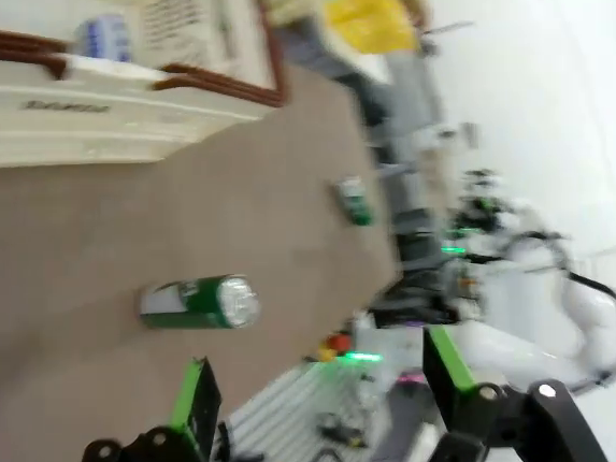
does the point at (535, 17) sit further than 600 centimeters away from the lens
(yes/no) no
How far is the point at (6, 16) from me, looking through this camera? Report lengths in cm. Reply in plain English. Roughly 28 centimeters.
Along the viewing direction, how far away is the point at (262, 100)? Report lengths in cm. Reply in plain English. It's roughly 32 centimeters from the lens.
